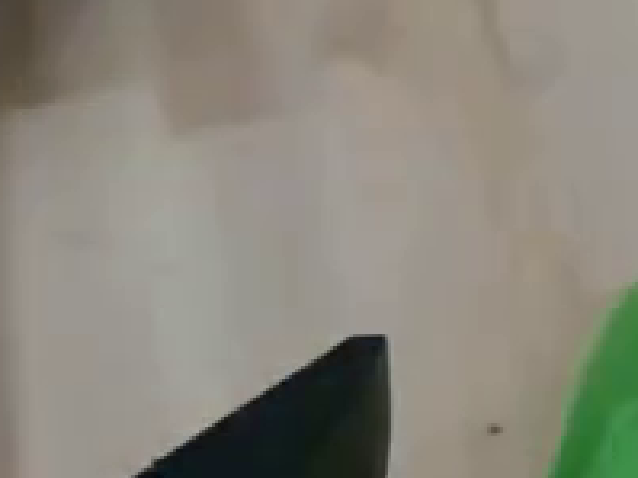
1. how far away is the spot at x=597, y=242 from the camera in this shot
The depth is 25.6 centimeters.
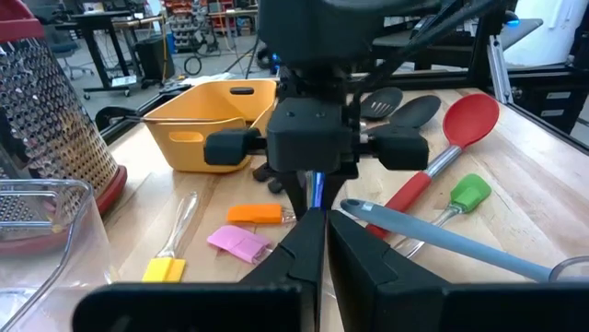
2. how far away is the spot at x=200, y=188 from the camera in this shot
The depth is 38.6 centimeters.
